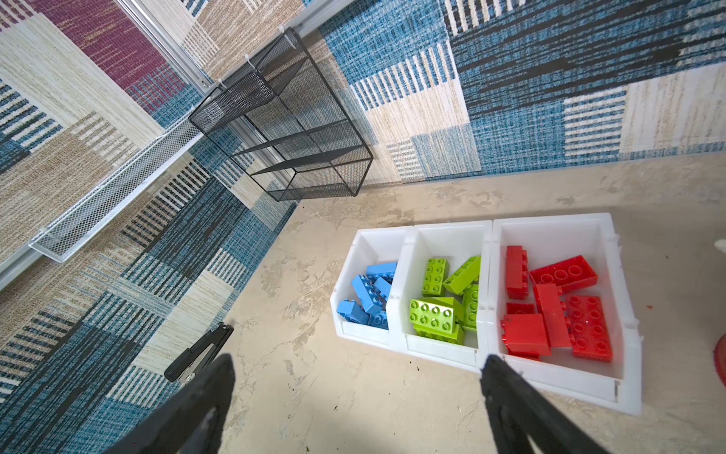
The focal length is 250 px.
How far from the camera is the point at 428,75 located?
0.46 meters

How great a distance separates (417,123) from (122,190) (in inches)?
25.88

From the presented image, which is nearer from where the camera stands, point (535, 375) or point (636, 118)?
point (535, 375)

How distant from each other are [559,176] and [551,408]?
0.49 meters

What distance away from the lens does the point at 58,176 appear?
1.714 ft

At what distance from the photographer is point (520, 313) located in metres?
0.32

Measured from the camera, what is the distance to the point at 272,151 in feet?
2.59

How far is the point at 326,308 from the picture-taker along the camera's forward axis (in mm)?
534

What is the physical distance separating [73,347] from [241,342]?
337 mm

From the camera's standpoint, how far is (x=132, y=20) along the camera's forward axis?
608 millimetres

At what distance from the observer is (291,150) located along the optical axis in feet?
2.56

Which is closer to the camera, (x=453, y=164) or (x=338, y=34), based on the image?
(x=338, y=34)

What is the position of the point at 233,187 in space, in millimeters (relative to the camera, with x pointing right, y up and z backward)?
(-391, 108, -795)

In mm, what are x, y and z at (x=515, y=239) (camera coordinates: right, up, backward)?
(219, -20, -357)

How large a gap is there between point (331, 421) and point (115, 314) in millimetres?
571

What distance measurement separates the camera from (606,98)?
14.73 inches

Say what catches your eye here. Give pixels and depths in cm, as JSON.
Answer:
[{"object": "black stapler", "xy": [200, 354], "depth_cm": 62.3}]

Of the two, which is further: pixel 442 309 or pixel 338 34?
pixel 338 34
